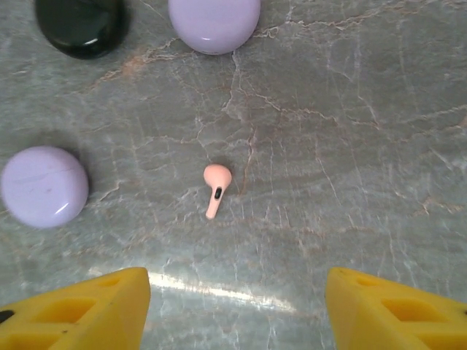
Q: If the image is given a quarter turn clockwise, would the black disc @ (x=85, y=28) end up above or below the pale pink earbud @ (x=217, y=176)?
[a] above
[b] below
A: a
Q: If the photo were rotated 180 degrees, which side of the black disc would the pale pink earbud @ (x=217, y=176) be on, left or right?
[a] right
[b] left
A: b
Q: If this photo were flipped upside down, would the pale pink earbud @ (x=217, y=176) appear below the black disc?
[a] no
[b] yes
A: a
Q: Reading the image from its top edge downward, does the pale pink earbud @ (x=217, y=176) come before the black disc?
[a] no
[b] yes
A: a
